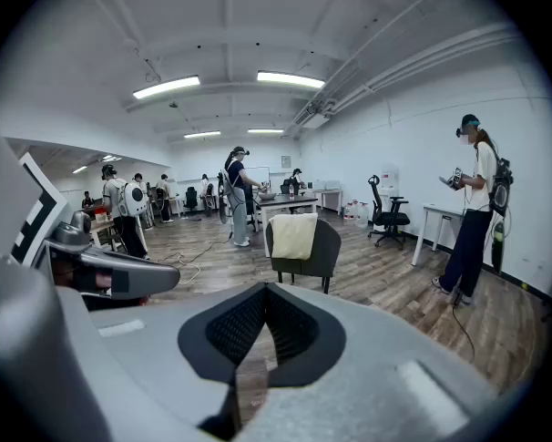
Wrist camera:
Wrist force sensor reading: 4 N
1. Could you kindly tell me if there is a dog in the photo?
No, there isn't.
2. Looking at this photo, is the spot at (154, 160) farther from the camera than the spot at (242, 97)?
yes
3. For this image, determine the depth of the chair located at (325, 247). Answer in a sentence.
It's about 0.66 m away.
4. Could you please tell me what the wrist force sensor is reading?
The wrist force sensor is reading 4 N.
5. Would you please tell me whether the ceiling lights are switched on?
Yes, the ceiling lights are on.
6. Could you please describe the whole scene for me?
This is a wide, fisheye view of a white-walled room with a wood-look floor, where several people are standing around, some wearing headgear and gear on their backs. There are tables and chairs in the room, and long bright lights on the ceiling. The dark jaws of a gripper are in the foreground.
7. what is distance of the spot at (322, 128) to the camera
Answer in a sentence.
I'd estimate 3.90 m.
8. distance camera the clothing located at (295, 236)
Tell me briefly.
0.63 m, roughly.
